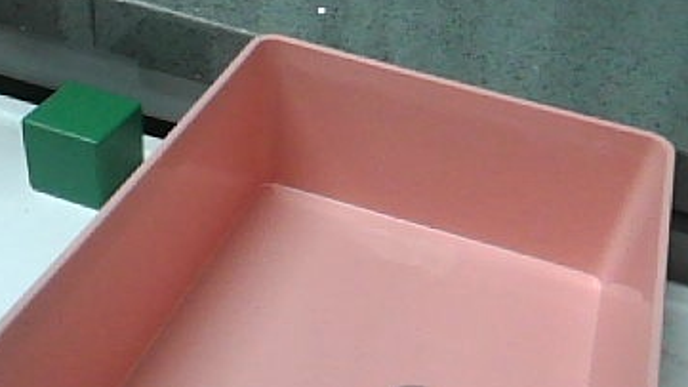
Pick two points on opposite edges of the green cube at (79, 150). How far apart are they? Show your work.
True size: about 6.7 cm
Edge pixels: (68, 198), (95, 87)
Size in pixels = sqrt((95 - 68)^2 + (198 - 87)^2) = 114 px
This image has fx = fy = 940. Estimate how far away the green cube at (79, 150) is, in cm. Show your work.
Distance from the camera = focal length * true size / size in pixels = 940 * 6.7 / 114 = 55.2 cm
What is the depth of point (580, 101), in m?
0.54
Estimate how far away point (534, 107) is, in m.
0.51
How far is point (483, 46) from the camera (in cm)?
57.7
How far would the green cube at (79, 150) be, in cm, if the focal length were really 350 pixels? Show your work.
Distance from the camera = focal length * true size / size in pixels = 350 * 6.7 / 114 = 20.6 cm
